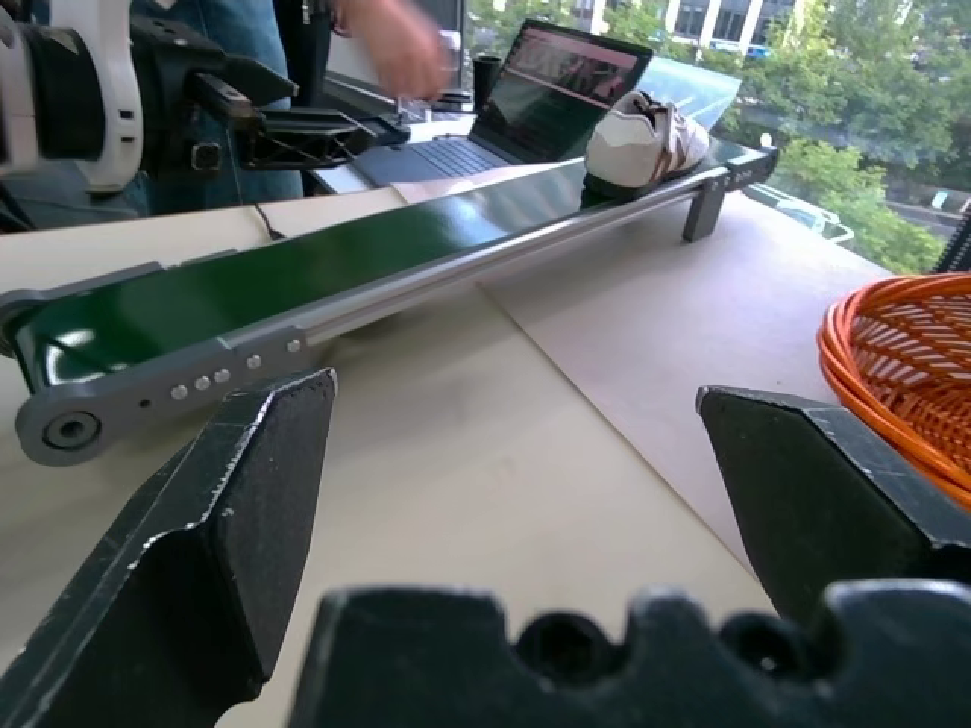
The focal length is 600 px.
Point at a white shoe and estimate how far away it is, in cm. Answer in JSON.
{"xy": [642, 144], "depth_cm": 40.3}
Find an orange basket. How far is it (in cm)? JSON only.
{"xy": [895, 342], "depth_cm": 34.7}
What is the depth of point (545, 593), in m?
0.251
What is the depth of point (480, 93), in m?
0.847
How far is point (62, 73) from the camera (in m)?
0.229
